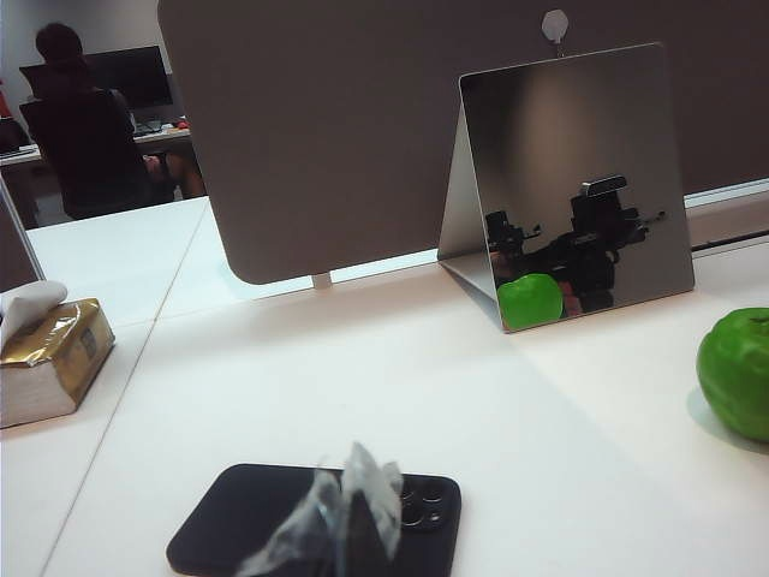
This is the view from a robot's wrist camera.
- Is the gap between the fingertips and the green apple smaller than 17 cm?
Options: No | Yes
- No
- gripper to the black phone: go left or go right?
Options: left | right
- left
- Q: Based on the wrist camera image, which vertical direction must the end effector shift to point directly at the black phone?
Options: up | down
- down
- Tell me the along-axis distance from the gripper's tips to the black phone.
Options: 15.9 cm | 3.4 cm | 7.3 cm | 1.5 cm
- 15.9 cm
